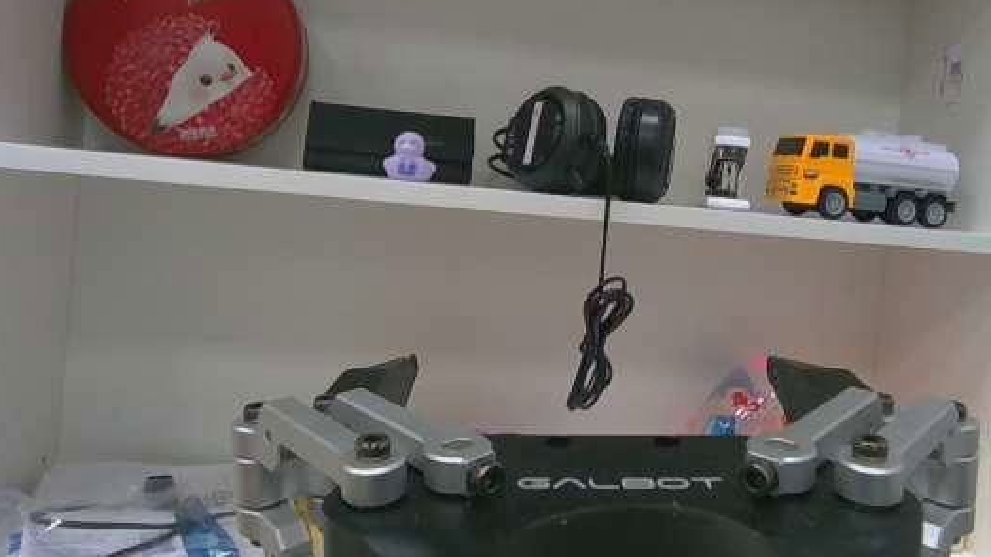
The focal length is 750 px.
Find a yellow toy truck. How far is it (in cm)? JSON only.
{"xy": [859, 177], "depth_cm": 76.9}
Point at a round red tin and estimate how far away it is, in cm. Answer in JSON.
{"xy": [184, 44], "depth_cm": 71.0}
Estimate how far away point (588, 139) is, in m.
0.651
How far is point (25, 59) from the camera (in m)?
0.631
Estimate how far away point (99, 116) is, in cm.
69.8
